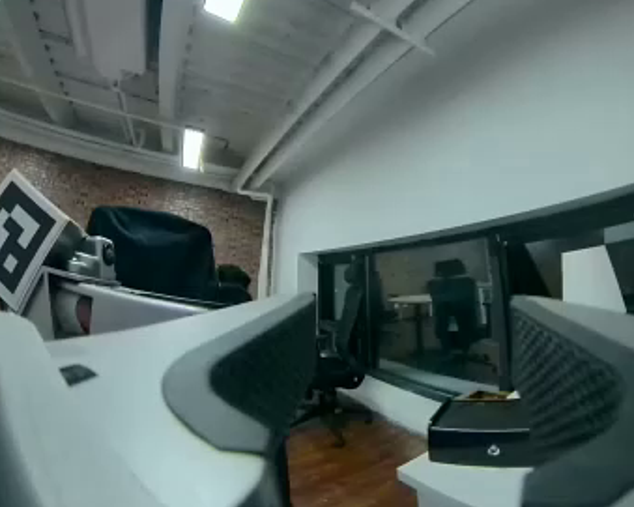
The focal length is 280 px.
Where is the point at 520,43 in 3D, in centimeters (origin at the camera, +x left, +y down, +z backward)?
(-107.2, -111.0, -94.8)

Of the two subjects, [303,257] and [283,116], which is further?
[303,257]

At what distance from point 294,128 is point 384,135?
0.955 m

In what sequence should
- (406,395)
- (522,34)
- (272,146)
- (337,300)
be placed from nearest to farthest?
(522,34) < (406,395) < (272,146) < (337,300)

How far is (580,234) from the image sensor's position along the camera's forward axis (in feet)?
3.437

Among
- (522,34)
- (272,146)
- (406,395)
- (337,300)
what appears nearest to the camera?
(522,34)

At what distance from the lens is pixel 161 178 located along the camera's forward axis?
4.100 metres

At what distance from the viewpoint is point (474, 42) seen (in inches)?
49.04

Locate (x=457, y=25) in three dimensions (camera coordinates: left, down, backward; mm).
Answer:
(-797, -1388, -1180)

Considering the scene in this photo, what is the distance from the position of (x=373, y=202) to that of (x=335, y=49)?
123.9cm

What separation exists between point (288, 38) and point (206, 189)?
294.7 cm

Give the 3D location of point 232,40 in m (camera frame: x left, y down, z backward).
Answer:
(0.837, -1.680, -1.976)

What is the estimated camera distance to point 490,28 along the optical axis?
1.108 m

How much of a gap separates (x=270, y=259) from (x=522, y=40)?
4175 millimetres

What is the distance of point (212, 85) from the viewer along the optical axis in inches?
103.87

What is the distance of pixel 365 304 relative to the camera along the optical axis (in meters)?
2.887

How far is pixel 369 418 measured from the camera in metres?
2.050

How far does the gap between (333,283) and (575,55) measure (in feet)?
10.888

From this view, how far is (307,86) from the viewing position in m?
1.835

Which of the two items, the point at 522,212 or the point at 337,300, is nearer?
the point at 522,212

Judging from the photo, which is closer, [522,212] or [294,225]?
[522,212]

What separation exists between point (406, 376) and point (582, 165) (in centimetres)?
220.8

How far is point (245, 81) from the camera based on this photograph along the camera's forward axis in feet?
8.285
